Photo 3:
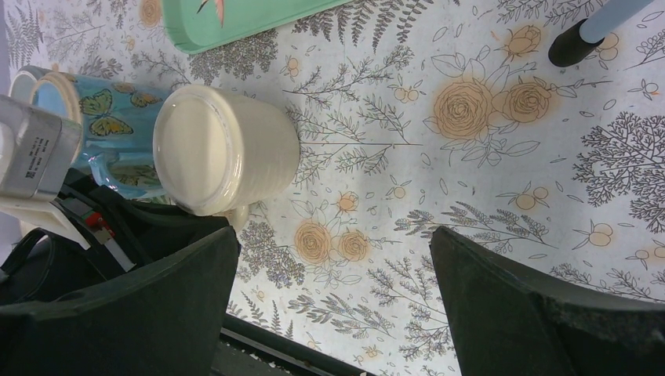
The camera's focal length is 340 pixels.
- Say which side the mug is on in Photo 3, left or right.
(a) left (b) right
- (a)
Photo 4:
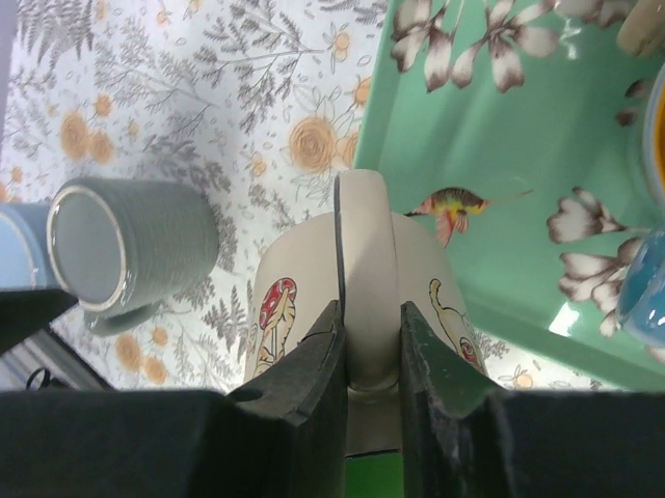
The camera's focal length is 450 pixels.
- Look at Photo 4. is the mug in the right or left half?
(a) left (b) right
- (a)
